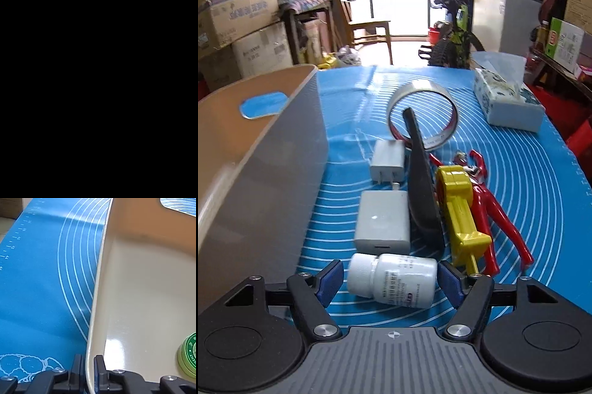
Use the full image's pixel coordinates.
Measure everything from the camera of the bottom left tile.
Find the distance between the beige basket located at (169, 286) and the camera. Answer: 29.3 centimeters.
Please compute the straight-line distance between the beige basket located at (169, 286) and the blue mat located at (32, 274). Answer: 17.0 centimeters.
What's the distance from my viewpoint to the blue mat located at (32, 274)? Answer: 27.6 centimeters.
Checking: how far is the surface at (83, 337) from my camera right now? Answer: 23.8 centimeters.
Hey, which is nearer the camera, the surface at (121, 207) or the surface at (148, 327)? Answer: The surface at (148, 327).
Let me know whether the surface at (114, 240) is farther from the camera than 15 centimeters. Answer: Yes.
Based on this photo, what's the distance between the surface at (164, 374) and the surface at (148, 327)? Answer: 5.5 centimeters.
